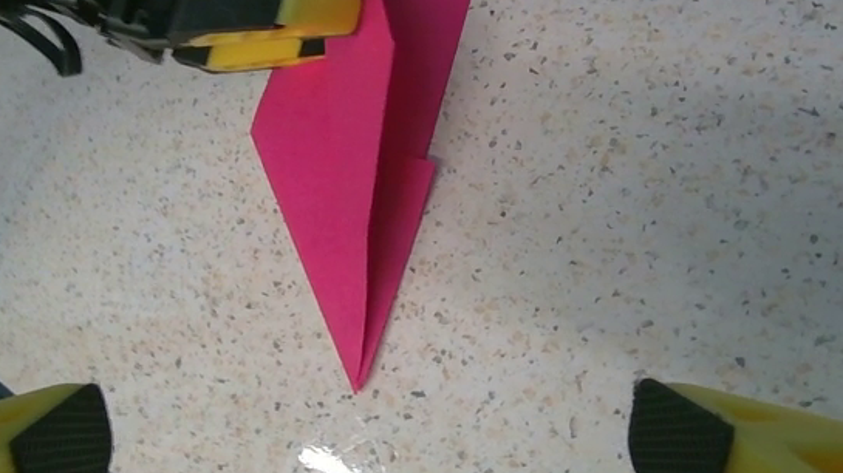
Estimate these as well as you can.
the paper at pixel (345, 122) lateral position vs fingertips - 0.9 centimetres to the left
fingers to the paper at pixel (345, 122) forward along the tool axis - 16.2 centimetres
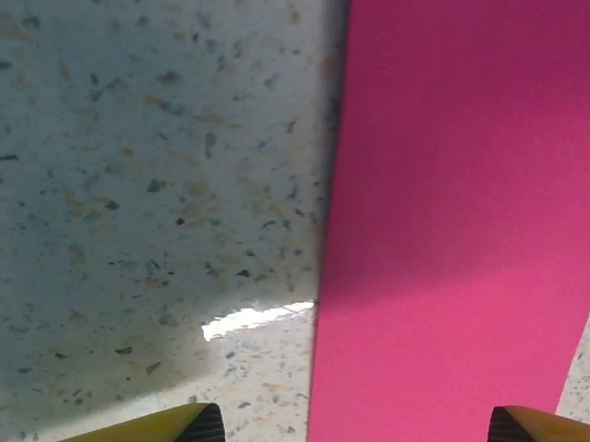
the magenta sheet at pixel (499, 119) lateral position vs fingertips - 3.7 centimetres to the right
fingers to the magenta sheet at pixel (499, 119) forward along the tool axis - 5.2 centimetres
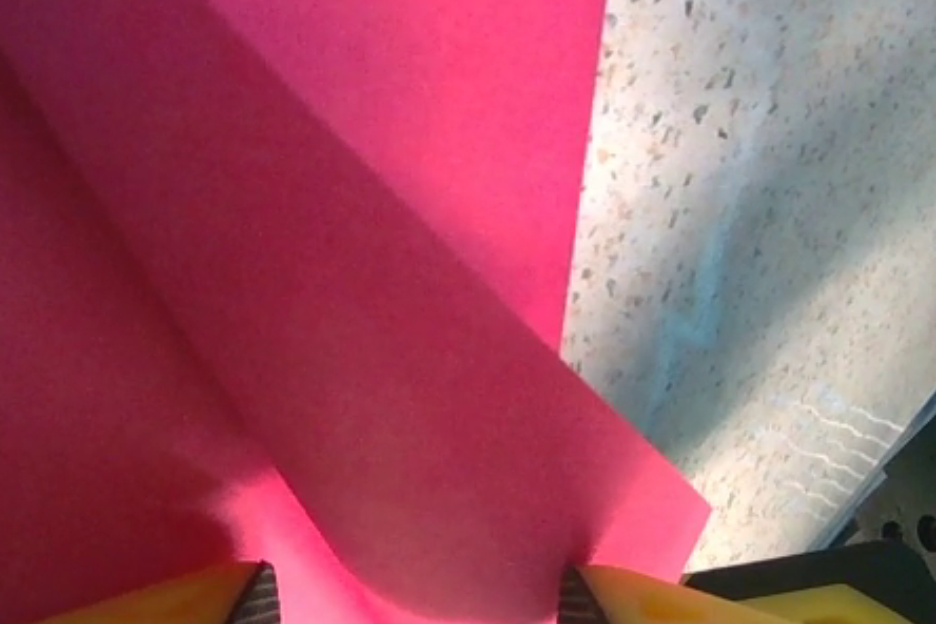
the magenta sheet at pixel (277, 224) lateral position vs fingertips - 1.3 centimetres to the left
